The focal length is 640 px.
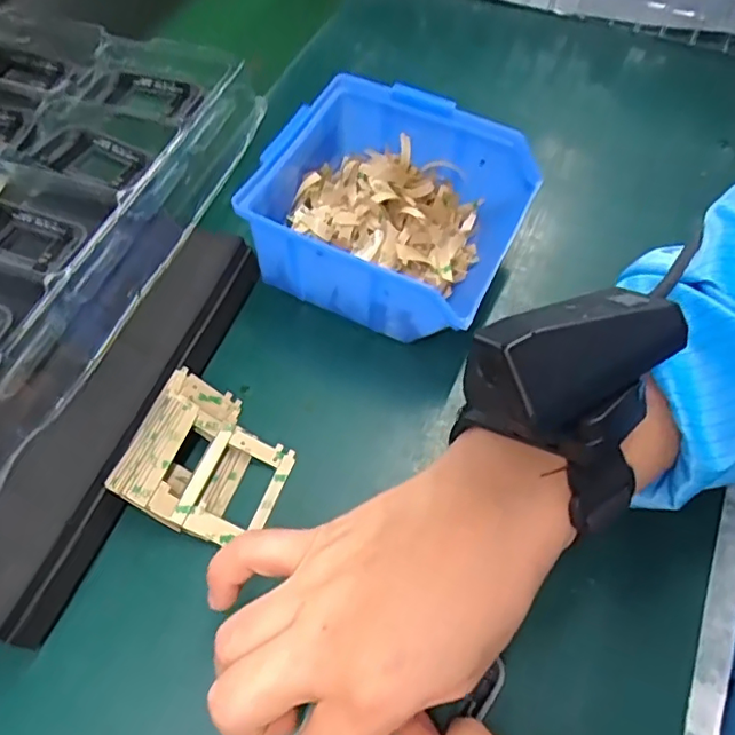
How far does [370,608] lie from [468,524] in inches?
1.71

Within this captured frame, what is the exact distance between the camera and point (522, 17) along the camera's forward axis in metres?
0.545

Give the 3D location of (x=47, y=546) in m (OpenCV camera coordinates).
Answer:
(-0.130, 0.073, 0.261)

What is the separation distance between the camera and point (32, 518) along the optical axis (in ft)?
0.876

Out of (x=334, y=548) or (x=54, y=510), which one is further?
(x=54, y=510)

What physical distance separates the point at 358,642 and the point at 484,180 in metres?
0.274

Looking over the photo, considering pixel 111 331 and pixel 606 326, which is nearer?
pixel 606 326

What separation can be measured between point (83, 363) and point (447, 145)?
0.767ft

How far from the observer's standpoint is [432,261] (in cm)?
35.7

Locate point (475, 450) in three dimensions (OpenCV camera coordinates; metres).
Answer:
(0.039, 0.030, 0.229)

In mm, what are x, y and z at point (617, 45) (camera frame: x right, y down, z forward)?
(212, -273, 543)

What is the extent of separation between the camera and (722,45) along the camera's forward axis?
1.671 feet

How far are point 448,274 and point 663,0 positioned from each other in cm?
35.0

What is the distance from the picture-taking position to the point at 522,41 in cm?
54.8

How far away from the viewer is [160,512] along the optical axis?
0.952 ft

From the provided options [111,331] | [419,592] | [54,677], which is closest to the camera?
[419,592]

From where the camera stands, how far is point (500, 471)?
22.3 cm

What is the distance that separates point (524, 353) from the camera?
183 millimetres

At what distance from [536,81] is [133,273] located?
394 mm

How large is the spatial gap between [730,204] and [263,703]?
0.269 metres

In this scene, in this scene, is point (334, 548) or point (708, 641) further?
point (708, 641)

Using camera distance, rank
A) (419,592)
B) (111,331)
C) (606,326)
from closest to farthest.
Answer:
(606,326)
(419,592)
(111,331)

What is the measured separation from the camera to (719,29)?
51.1 centimetres
